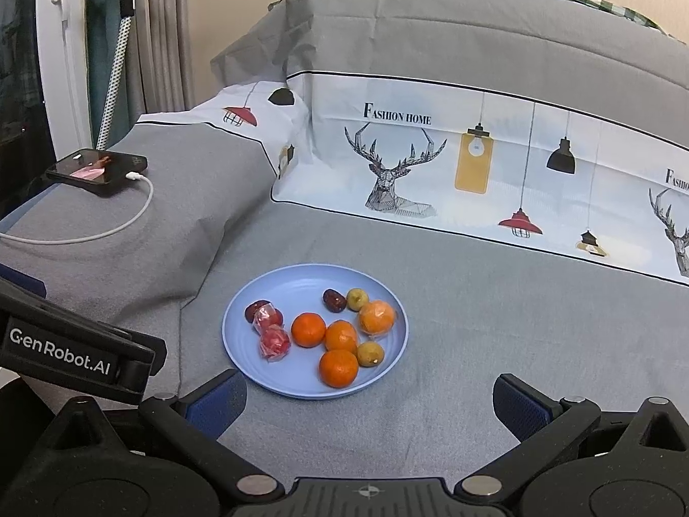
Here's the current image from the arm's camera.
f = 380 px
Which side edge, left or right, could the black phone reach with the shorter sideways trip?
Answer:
left
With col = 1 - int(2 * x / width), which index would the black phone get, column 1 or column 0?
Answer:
column 1
